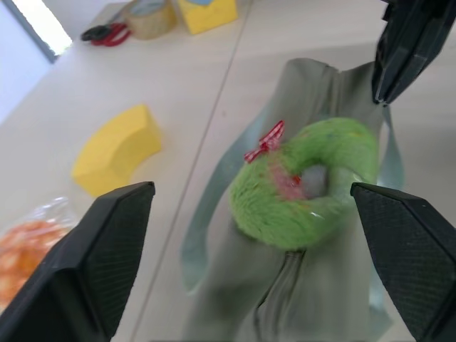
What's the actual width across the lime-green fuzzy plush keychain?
7.5 cm
